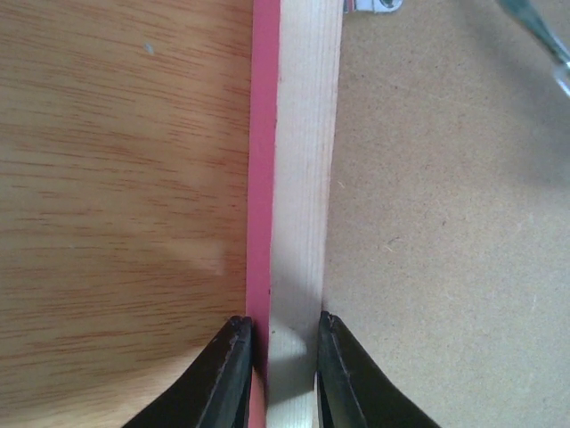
Question: Work out how far the spot at (263,78) is from the camera's viewpoint. Use cm. Number only.
Answer: 7.8

Question: Report the depth value at the spot at (274,133). Use cm. Number only.
Answer: 7.2

Question: Q: distance between the spot at (56,263) and the spot at (236,186) in cm? Number only.
Answer: 4.6

Question: Range to the spot at (236,186) in cm? Number only.
Answer: 9.3

Question: Identify the one closer to the camera: the spot at (56,263) or the spot at (535,260).
Answer: spot at (56,263)

Question: So how far away from us is the spot at (240,352) in this picture in cm? Number only.
Answer: 7.4

Question: what is distance of the spot at (14,60) to the camera
Use cm. Number only.
Answer: 7.0

